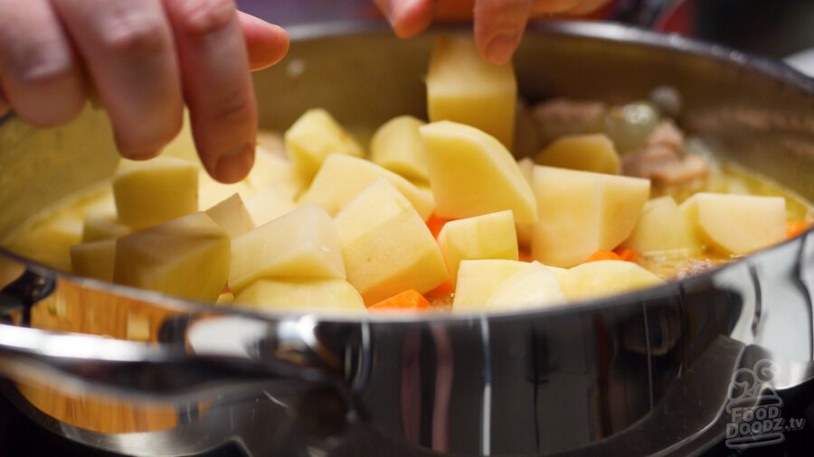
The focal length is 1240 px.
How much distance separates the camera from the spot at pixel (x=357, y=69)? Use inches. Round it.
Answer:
19
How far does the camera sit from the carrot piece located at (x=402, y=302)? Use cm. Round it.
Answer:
33
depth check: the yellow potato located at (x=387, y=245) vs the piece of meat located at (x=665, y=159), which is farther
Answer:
piece of meat
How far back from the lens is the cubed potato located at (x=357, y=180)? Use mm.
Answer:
374
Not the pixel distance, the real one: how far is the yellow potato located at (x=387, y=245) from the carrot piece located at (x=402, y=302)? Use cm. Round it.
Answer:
2
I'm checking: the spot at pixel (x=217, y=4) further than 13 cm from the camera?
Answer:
yes
